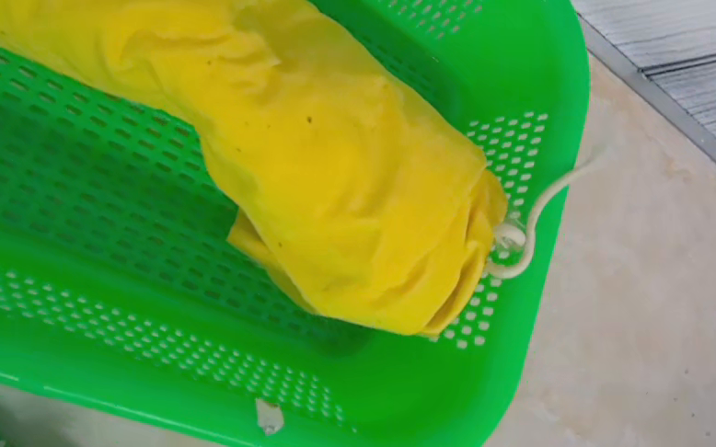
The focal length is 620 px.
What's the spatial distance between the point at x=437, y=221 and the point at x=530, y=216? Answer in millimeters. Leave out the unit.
52
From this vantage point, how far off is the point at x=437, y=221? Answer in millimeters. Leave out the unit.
309
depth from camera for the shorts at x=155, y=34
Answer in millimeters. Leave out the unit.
267
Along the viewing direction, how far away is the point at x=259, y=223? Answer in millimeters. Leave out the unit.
311
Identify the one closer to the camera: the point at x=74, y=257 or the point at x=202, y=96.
point at x=202, y=96
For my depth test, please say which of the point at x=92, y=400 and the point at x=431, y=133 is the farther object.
point at x=431, y=133
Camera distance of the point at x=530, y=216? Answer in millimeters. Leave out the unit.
320
